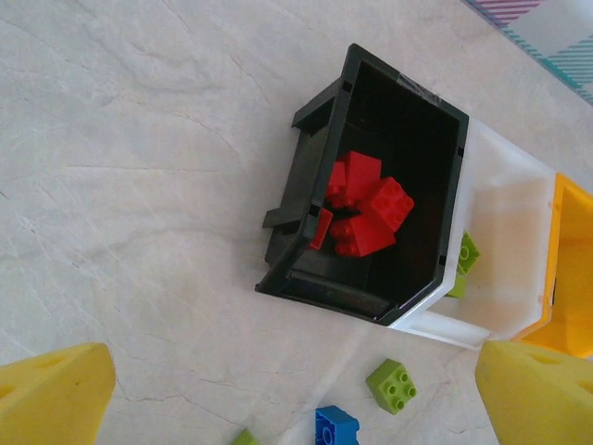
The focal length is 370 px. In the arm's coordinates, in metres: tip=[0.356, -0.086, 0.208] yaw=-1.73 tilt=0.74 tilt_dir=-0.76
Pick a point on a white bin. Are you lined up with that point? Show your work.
White bin: pixel (519, 241)
Going straight down, the gripper lands at: (171, 306)
Gap right in the image ≈ 0.302 m
Gap up in the image ≈ 0.050 m
Image right, in the arm's axes = (cos(yaw), sin(yaw)) = (cos(-1.73), sin(-1.73)) = (-0.159, -0.987)
Image up, in the arm's axes = (-sin(yaw), cos(yaw)) = (0.987, -0.159)
Move = gap right × image right + gap up × image up = 0.302 × (-0.159, -0.987) + 0.050 × (0.987, -0.159) = (0.001, -0.306) m
New position = tip + move = (0.356, -0.086) + (0.001, -0.306) = (0.357, -0.392) m
Length of the move = √(0.001² + (-0.306)²) = 0.306 m
Lined up (within 0.02 m)? 0.306 ≥ 0.02, so no
